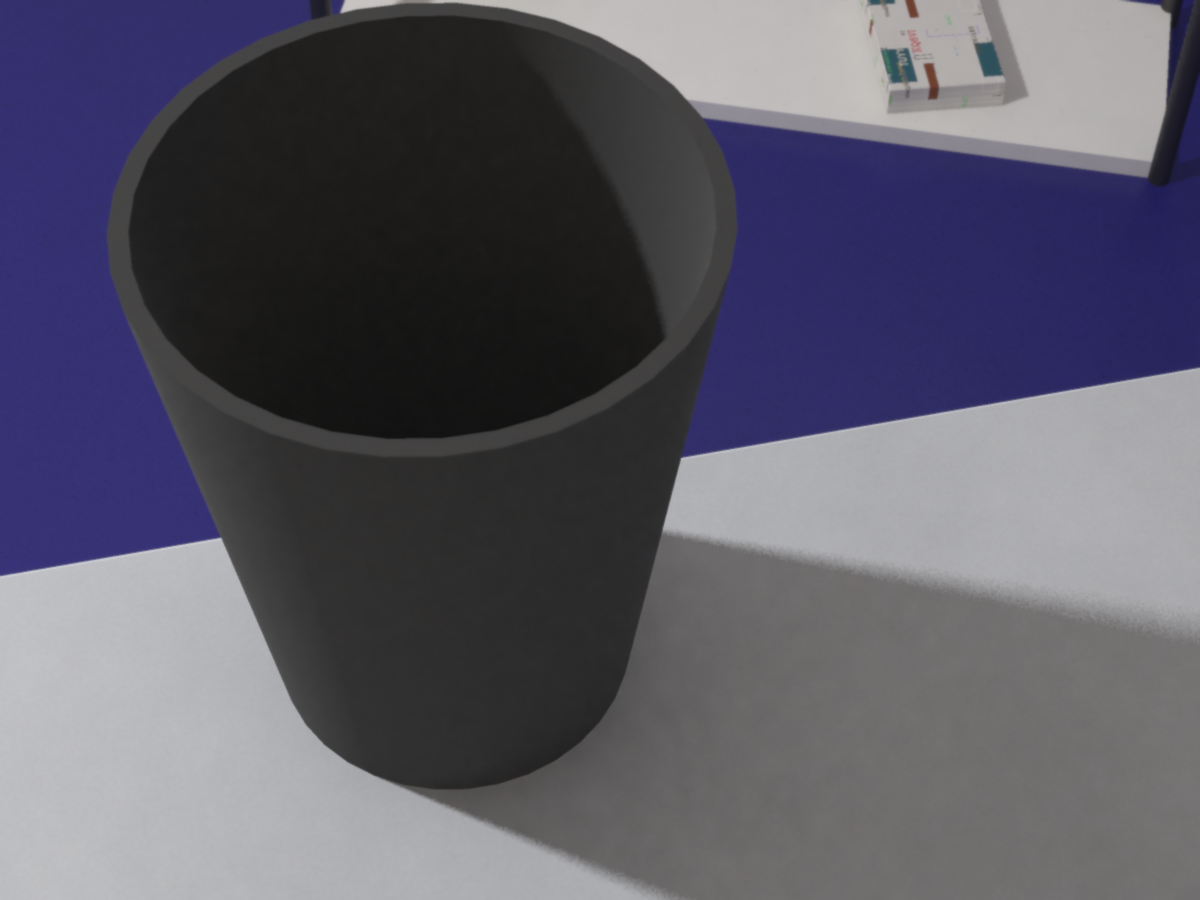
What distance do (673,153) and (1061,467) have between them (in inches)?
5.10

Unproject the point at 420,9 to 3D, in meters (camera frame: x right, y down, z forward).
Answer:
(-0.028, -0.068, 0.360)

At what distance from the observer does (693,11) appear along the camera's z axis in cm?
161.6

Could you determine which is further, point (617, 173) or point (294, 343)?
point (294, 343)

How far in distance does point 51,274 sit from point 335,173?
1147 mm

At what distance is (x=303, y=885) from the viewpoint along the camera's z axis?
1.272ft

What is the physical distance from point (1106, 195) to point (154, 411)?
0.628m

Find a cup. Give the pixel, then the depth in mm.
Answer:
(432, 307), 400 mm

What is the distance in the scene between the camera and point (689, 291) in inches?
13.88

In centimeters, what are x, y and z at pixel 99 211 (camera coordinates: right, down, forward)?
(-32.4, -15.4, 151.3)

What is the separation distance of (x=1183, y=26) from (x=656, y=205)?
4.453ft

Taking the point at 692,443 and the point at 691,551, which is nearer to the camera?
the point at 691,551

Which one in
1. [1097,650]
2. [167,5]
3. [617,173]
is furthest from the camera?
[167,5]

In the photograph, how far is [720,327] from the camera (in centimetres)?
145.5

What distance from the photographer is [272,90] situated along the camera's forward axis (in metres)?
0.358

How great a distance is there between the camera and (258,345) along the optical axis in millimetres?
383

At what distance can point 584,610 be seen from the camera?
0.360m

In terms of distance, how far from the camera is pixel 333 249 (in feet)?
1.262
